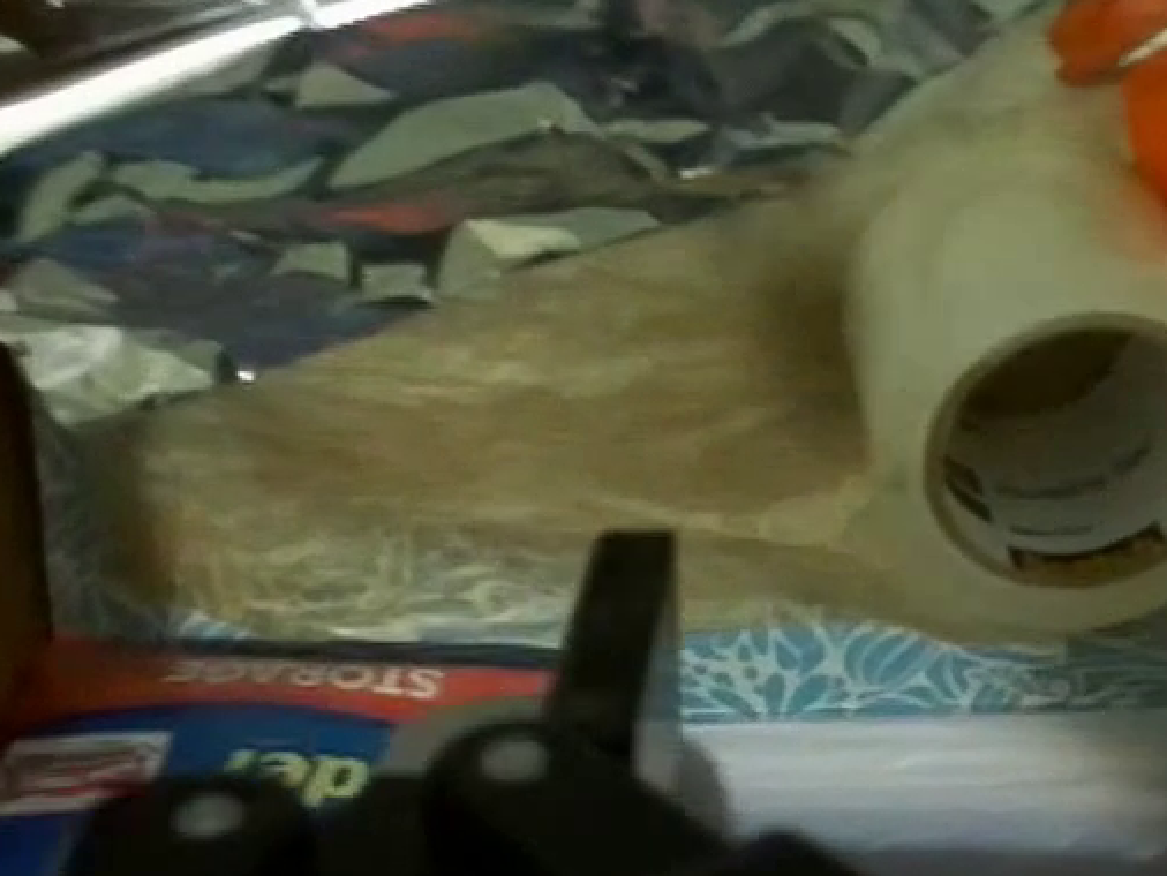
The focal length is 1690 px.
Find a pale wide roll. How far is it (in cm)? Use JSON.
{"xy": [1015, 487], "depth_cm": 25.7}
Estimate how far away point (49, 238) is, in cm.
22.1
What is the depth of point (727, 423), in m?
0.27
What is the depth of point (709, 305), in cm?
26.4
